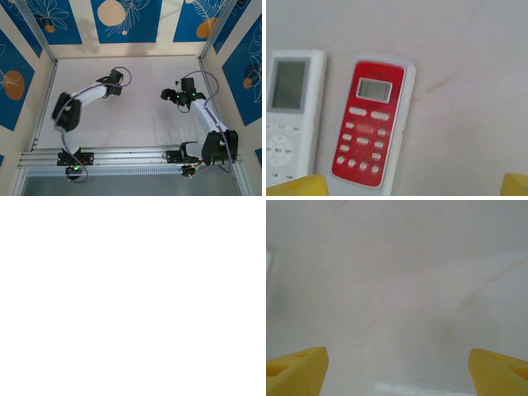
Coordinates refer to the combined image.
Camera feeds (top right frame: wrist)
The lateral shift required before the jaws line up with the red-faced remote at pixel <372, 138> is 32mm to the left.
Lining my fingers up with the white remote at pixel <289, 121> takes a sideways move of 109mm to the left.
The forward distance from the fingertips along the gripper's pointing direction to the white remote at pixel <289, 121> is 95mm.
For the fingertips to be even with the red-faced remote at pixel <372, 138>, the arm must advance 72mm.
